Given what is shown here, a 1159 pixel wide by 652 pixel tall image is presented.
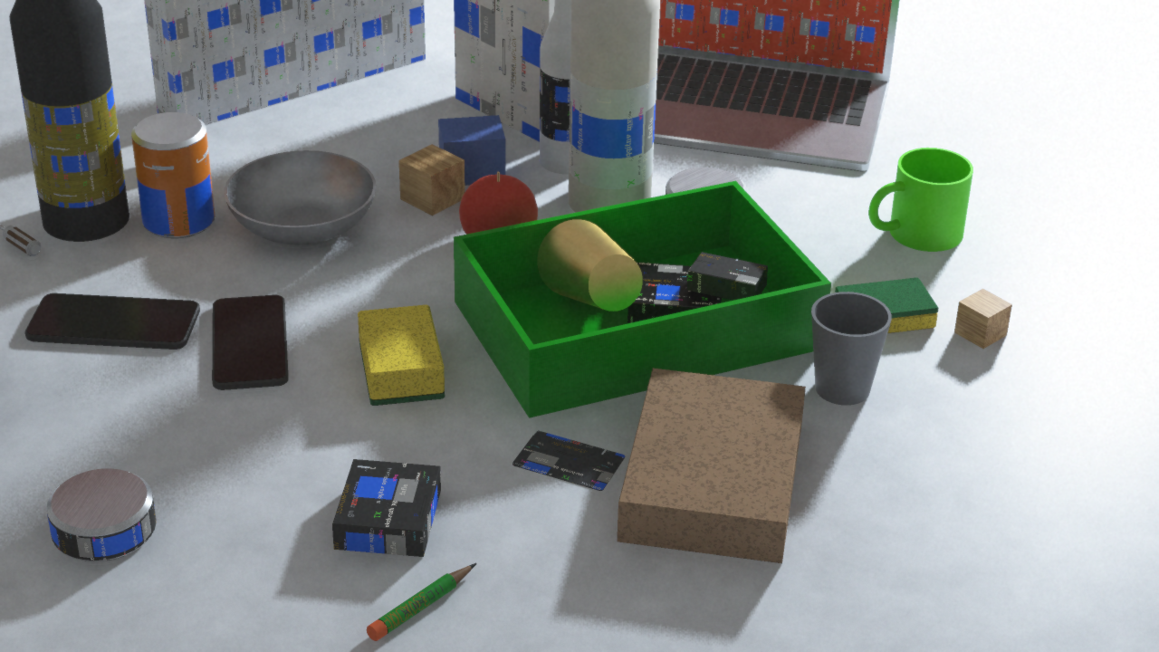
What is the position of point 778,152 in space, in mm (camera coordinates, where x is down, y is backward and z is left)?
(-190, -2136, -218)

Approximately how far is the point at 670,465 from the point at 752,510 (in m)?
0.086

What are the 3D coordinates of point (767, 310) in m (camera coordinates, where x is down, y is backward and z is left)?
(-0.015, -1.792, -0.173)

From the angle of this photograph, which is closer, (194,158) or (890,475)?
(890,475)

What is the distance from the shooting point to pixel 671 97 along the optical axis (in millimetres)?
2232

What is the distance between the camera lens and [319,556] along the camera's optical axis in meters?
1.592

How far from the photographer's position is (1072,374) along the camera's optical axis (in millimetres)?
1821

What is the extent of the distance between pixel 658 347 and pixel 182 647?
51.4 centimetres

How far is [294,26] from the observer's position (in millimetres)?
2192

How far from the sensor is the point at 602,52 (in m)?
1.920

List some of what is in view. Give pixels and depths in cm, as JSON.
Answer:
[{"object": "cup", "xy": [589, 266], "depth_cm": 179.4}, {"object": "can", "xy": [101, 514], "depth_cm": 157.6}]

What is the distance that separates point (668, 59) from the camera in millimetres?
2311

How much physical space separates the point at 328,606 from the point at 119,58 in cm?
100.3

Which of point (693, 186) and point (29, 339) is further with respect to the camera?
point (693, 186)

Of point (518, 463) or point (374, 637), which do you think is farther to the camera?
point (518, 463)

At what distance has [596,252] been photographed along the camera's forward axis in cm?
180.4

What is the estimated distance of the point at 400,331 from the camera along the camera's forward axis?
179.5 centimetres

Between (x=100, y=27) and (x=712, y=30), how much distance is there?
0.748 m
